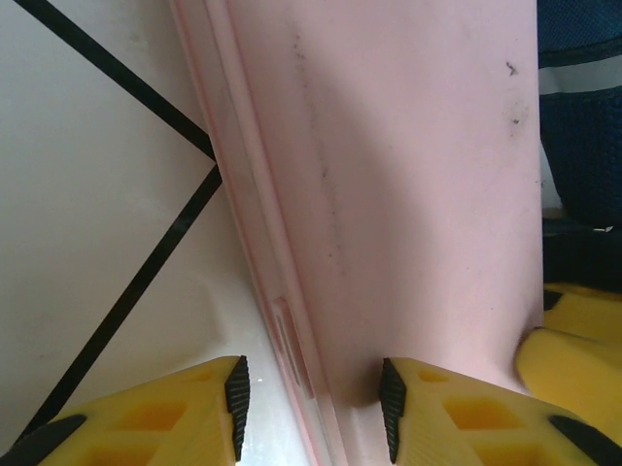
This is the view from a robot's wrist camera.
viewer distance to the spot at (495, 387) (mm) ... 73
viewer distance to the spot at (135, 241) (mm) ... 88
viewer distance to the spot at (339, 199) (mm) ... 83
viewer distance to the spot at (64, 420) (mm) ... 62
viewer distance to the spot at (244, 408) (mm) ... 89
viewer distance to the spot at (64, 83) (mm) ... 76
